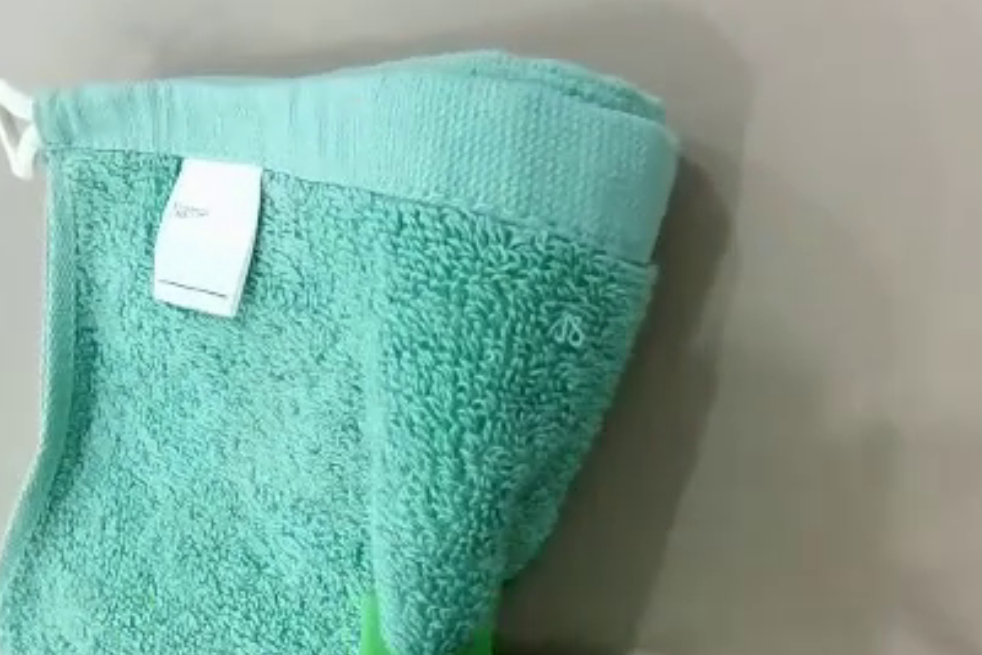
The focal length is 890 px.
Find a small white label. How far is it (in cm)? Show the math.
Location: (212, 241)
Edge pixels: (191, 307), (221, 163)
Size in pixels = √((221 − 191)² + (307 − 163)²) = 147 px
True size ≈ 2.9 cm
Distance from the camera = focal length × true size / size in pixels = 890 × 2.9 / 147 = 17.6 cm
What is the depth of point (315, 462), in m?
0.161
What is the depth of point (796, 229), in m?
0.123
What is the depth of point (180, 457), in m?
0.184
